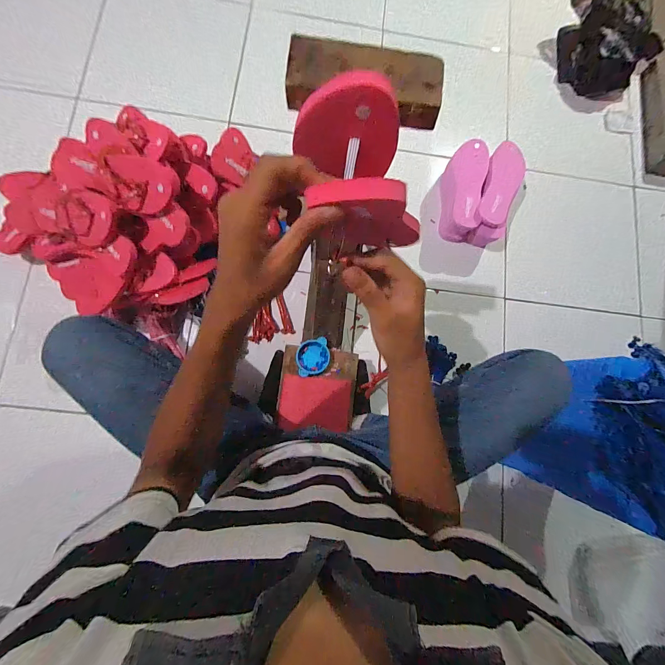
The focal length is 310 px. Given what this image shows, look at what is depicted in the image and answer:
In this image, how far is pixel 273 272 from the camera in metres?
0.24

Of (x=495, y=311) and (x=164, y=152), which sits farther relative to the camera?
(x=495, y=311)

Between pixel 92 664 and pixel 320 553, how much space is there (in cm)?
12.9

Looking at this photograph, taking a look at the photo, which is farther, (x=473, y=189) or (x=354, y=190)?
(x=473, y=189)

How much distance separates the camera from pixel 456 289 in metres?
0.83

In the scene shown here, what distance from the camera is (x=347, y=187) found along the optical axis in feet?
0.77

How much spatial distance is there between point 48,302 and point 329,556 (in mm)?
955

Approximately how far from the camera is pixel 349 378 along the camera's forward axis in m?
0.67

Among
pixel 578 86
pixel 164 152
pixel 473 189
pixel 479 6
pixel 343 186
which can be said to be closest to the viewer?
pixel 343 186

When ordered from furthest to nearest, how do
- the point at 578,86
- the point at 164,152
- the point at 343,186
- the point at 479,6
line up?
the point at 479,6 > the point at 578,86 > the point at 164,152 > the point at 343,186

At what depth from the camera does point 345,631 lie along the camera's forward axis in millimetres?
172

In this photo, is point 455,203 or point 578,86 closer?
point 455,203

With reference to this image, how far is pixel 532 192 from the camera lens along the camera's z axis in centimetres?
115.3

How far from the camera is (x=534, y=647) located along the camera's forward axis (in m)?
0.20

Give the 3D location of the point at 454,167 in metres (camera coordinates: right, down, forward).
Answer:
(0.316, -0.428, 0.815)

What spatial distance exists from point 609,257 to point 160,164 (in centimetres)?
124.0

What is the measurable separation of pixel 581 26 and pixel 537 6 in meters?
0.18

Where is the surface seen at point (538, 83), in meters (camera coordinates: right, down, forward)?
(0.663, -0.800, 1.008)

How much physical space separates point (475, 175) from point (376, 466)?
72.5 cm

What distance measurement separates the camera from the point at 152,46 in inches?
40.89

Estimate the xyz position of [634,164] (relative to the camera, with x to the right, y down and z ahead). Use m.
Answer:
(0.882, -0.493, 0.917)

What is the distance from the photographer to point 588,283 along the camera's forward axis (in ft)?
3.40

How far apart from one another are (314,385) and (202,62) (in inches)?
49.78
